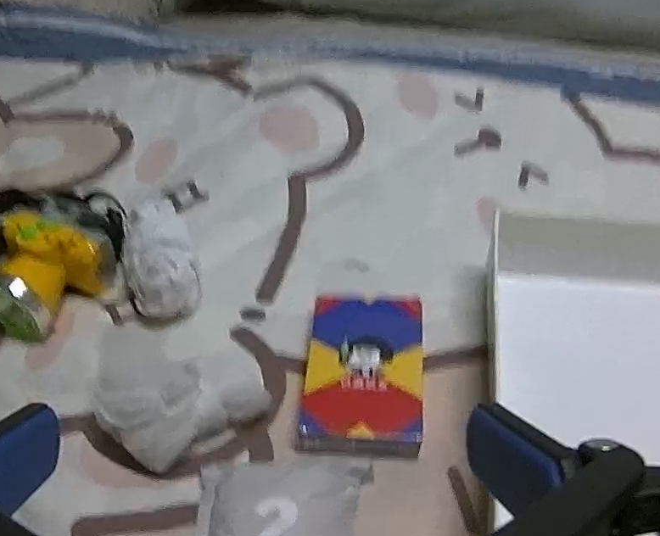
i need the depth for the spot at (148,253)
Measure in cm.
It's about 35.3 centimetres away.

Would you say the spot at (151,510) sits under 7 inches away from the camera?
No

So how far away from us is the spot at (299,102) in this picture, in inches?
Somewhere near 18.9 inches.

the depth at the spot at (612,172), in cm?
About 44.0 centimetres from the camera.

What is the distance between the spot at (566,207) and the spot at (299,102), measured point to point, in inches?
That's roughly 8.5 inches.

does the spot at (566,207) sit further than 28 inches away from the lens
No

